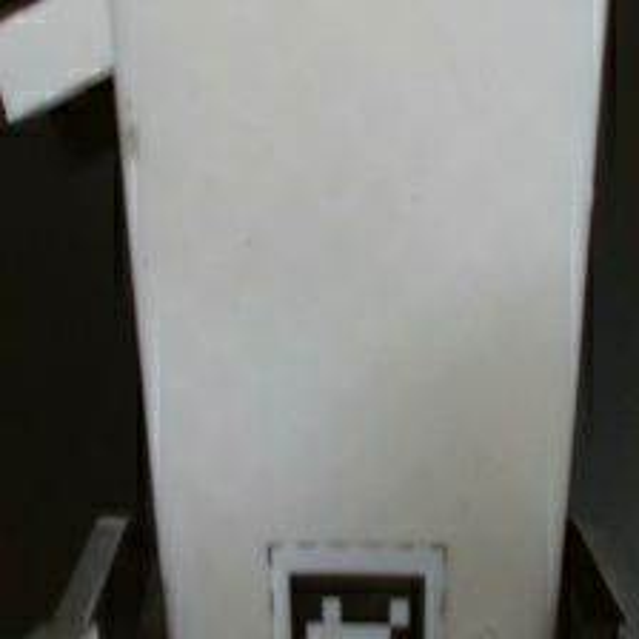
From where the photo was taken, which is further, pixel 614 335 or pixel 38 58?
pixel 614 335

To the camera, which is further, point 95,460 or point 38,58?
point 95,460

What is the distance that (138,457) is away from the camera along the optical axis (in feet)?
0.816

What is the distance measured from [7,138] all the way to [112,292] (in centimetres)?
6.1

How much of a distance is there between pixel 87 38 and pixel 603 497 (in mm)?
309

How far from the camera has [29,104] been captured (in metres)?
0.188

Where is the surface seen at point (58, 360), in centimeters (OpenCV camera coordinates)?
(-13.8, 1.4, 23.6)

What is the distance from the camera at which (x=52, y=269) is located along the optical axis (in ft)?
0.746

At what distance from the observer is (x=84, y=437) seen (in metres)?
0.245

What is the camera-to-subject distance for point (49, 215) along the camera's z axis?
0.730 feet

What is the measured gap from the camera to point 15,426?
0.240 metres

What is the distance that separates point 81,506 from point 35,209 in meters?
0.094

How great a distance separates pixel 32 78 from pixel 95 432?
0.354 feet

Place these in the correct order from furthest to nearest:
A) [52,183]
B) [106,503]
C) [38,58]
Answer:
[106,503] > [52,183] > [38,58]

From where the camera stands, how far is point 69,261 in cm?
22.7

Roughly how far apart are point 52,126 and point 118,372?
0.075 m

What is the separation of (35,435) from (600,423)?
318 millimetres

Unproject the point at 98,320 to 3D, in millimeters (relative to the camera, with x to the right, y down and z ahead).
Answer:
(-117, 2, 234)

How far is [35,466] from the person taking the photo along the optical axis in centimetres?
24.5

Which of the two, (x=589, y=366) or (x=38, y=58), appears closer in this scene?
(x=38, y=58)

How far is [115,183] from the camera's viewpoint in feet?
0.729

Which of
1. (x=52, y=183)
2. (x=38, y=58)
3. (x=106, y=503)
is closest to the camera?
(x=38, y=58)

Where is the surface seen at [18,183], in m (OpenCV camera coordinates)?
(-0.148, -0.036, 0.219)
